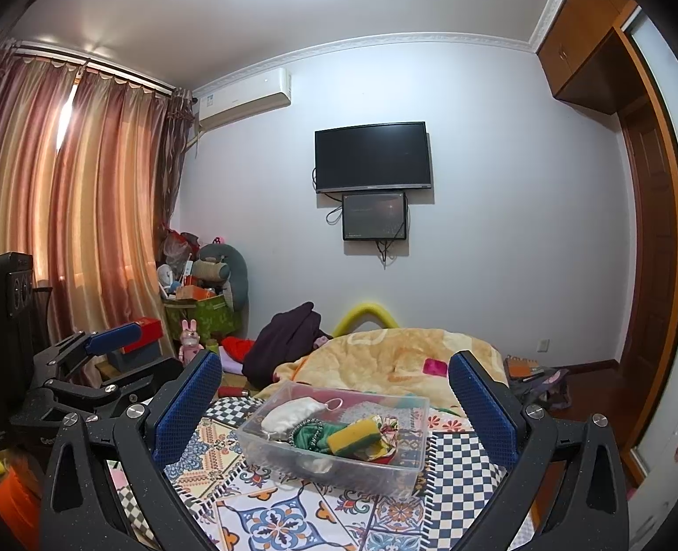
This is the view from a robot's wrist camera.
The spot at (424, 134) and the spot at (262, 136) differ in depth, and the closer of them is the spot at (424, 134).
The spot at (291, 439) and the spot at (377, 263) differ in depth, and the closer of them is the spot at (291, 439).
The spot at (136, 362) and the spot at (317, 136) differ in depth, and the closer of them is the spot at (136, 362).
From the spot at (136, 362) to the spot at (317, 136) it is 1.7 m.
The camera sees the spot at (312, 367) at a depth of 0.9 m.
